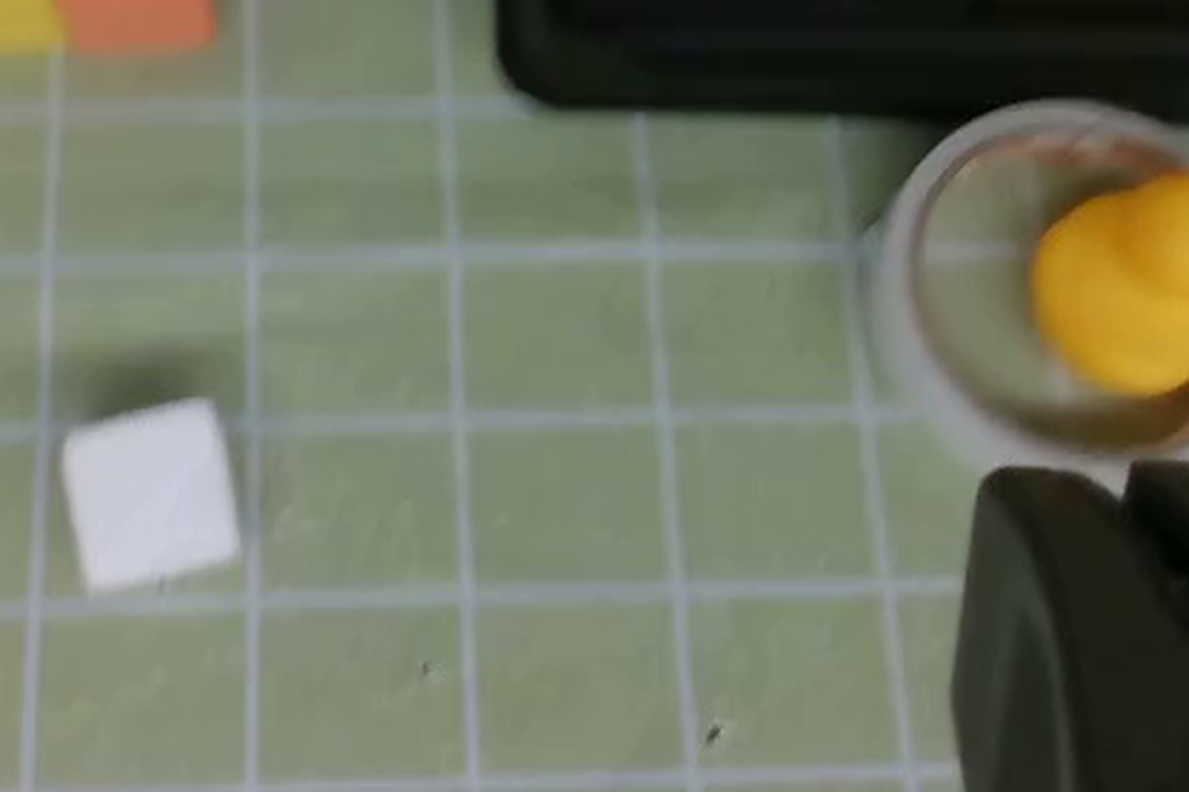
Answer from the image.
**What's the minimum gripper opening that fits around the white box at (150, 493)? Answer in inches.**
1.4 inches.

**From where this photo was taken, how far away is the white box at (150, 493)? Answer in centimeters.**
37.5 centimeters.

